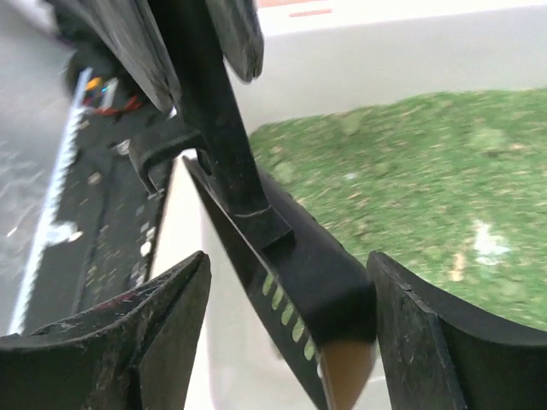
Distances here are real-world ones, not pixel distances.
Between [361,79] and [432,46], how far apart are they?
0.068m

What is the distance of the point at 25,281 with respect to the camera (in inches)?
16.02

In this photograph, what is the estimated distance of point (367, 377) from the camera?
0.121m

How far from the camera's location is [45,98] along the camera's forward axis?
0.451 meters

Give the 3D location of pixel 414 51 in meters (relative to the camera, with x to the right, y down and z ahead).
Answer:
(0.123, -0.134, 0.315)

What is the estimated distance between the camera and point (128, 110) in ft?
1.404

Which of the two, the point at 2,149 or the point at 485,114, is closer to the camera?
the point at 485,114

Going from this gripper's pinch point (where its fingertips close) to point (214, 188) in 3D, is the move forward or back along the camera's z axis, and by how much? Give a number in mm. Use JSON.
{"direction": "back", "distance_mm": 43}

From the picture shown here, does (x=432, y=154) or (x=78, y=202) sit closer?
(x=432, y=154)

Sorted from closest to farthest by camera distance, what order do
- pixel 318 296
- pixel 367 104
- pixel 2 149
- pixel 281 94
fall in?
pixel 318 296, pixel 281 94, pixel 367 104, pixel 2 149

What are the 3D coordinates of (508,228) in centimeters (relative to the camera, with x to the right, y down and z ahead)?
(24.3, 2.4, 36.2)

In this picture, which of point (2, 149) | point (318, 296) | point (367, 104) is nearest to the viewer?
point (318, 296)

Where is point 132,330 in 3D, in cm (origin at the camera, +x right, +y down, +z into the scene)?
(-3.0, 2.7, 8.1)

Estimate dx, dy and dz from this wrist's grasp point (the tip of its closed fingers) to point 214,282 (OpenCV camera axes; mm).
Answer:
(-67, 59, 241)

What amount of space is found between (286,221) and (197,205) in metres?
0.313

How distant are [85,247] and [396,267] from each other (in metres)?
0.377

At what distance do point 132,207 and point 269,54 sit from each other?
225 mm

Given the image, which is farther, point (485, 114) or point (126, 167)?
point (126, 167)

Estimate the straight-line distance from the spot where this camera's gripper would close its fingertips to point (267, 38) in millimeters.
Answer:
205

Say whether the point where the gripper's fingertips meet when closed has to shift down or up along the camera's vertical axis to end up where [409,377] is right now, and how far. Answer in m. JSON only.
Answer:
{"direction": "down", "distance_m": 0.025}

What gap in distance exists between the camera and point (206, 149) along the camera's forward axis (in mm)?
94

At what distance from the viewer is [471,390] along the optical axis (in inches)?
2.43

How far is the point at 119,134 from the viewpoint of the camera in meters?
0.425

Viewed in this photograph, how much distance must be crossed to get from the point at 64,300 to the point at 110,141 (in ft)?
0.579

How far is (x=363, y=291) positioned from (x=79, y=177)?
40.6 cm

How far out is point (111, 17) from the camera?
0.066 meters

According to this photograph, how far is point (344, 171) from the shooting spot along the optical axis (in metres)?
0.392
